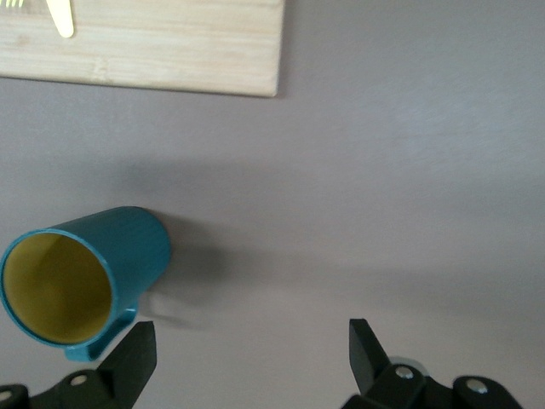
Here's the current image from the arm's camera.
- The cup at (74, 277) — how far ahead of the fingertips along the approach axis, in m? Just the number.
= 0.103
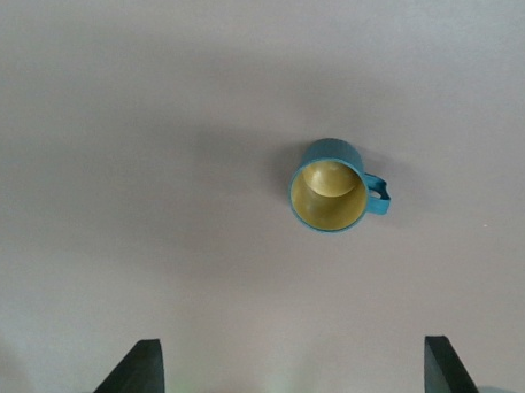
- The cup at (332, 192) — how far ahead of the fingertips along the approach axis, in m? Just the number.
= 0.380
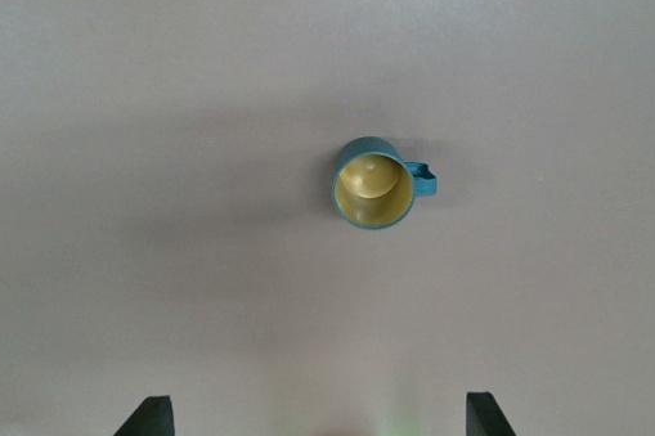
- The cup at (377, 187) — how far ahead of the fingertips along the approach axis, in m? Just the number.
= 0.427
